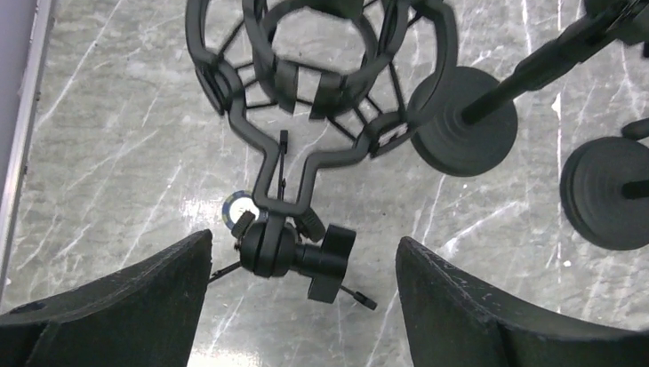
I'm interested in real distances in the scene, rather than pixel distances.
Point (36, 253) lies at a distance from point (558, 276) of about 19.0 inches.
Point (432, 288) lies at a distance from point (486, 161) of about 11.9 inches.
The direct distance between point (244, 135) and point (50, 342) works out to 3.1 inches.
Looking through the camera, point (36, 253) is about 12.7 inches away.
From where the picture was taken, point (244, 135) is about 4.9 inches away.
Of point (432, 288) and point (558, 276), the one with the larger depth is point (558, 276).
